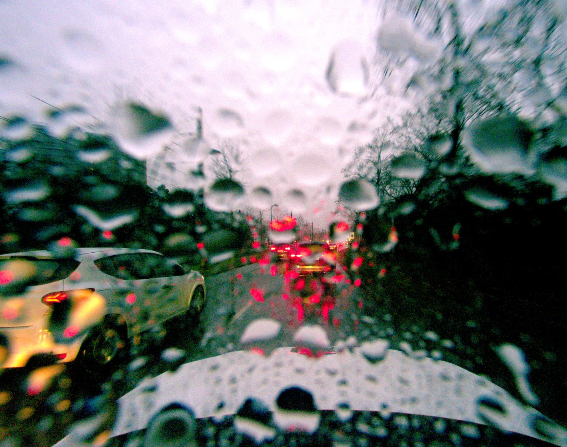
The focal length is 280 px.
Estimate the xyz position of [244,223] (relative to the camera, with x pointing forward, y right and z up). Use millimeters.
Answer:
(61468, -8056, -65)

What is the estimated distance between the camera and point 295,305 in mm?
9786

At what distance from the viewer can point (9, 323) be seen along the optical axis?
265 cm

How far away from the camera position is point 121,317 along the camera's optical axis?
378 centimetres

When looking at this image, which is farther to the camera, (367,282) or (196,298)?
(367,282)

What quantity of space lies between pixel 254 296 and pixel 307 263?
280 cm

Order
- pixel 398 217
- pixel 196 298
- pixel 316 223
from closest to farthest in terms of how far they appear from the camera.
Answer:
pixel 196 298, pixel 316 223, pixel 398 217

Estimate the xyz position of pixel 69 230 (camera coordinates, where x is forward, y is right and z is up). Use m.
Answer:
(39.69, -28.04, -1.05)

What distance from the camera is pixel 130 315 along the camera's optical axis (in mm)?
3943

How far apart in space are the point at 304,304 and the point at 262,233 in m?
21.1

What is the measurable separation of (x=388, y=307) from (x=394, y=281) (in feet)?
7.43

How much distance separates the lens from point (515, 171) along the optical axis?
9.03 metres

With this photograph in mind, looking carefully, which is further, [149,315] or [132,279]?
[149,315]

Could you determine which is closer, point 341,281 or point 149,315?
point 149,315

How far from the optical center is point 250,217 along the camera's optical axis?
6222cm

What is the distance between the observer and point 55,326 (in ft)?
9.55

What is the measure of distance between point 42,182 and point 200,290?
27.6 metres

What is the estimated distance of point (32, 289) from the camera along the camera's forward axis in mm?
2903

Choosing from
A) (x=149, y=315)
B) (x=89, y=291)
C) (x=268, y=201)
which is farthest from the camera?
(x=268, y=201)

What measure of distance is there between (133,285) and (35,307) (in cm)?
132

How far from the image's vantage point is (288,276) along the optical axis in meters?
9.95

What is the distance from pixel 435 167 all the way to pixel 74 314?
7.71m

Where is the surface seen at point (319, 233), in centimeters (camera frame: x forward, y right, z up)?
(1004, 136, -38)
